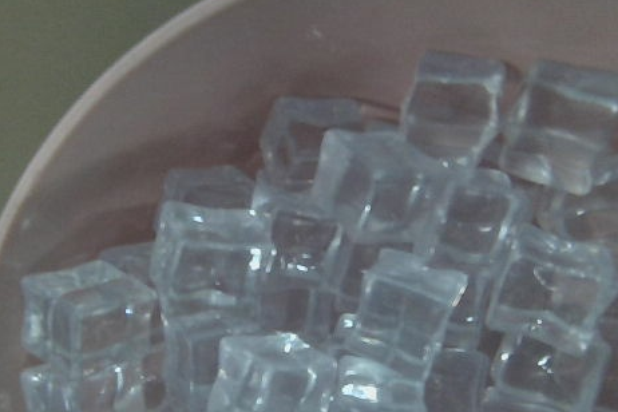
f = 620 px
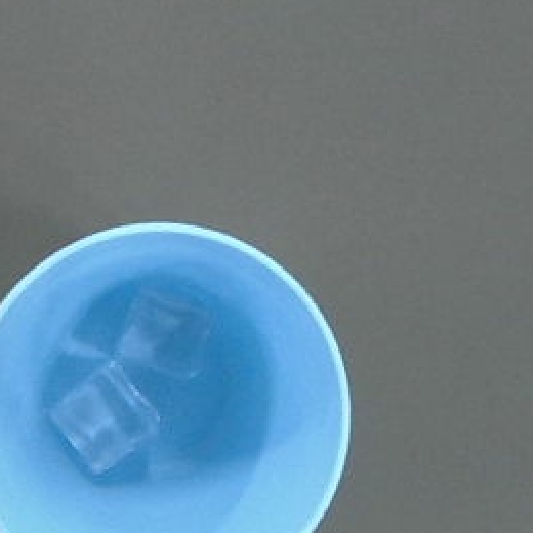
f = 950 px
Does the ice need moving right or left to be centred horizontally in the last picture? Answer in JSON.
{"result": "right"}
